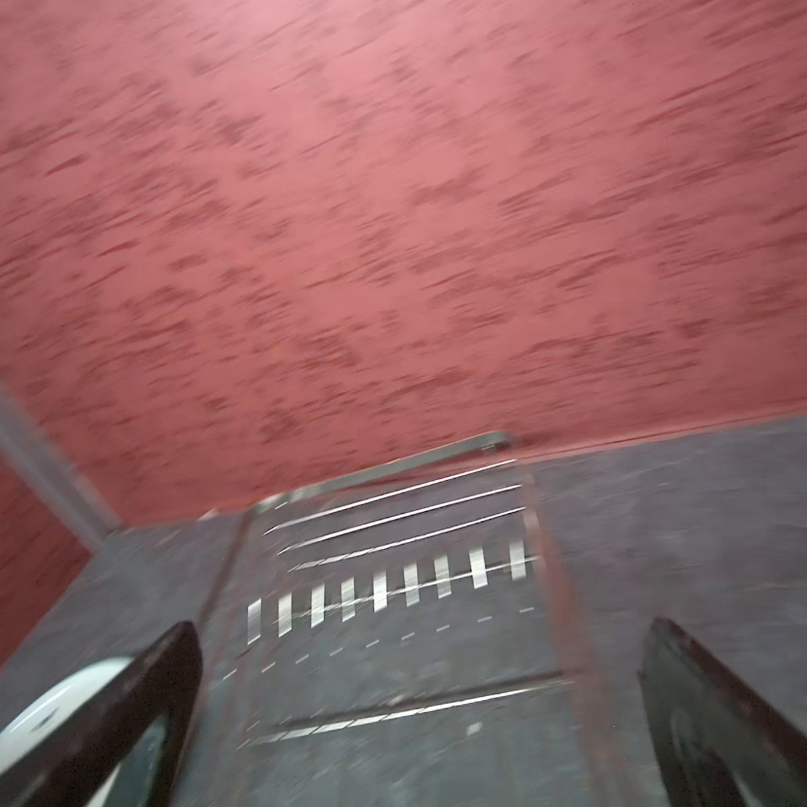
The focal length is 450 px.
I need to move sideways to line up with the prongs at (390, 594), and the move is 2.1 cm left.
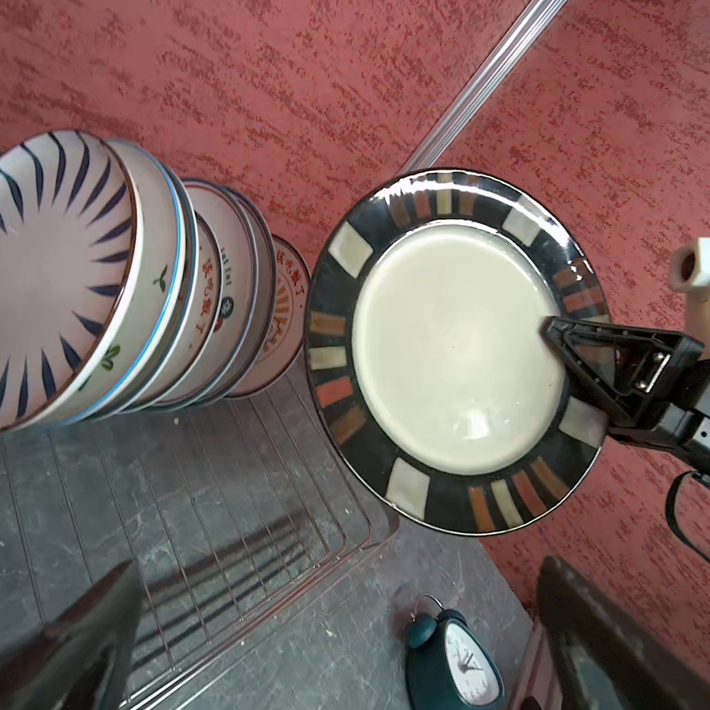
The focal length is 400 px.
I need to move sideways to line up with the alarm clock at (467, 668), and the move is 13.1 cm right.
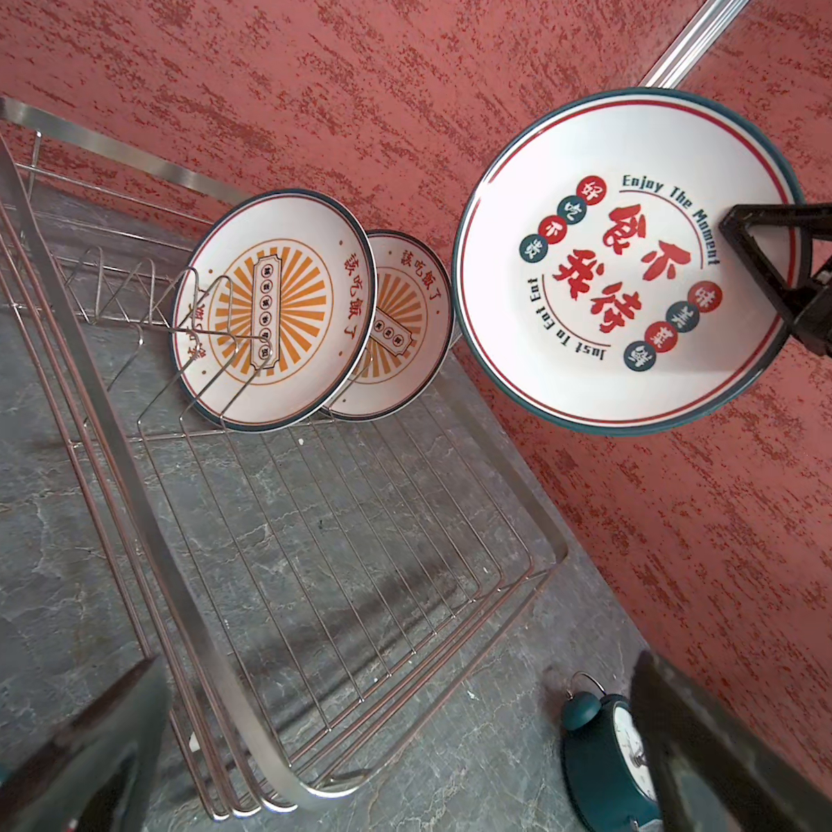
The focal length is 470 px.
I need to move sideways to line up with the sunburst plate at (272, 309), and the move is 9.5 cm left.
